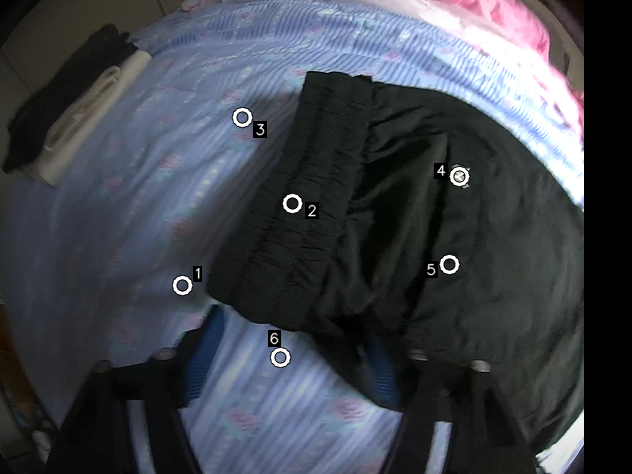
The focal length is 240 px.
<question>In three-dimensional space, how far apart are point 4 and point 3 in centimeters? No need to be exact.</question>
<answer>~17 cm</answer>
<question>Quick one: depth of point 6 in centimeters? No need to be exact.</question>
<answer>~12 cm</answer>
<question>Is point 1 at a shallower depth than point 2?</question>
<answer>no</answer>
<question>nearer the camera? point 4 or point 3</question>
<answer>point 4</answer>
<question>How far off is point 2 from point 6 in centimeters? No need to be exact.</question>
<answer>~8 cm</answer>
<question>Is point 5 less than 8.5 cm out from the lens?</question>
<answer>no</answer>
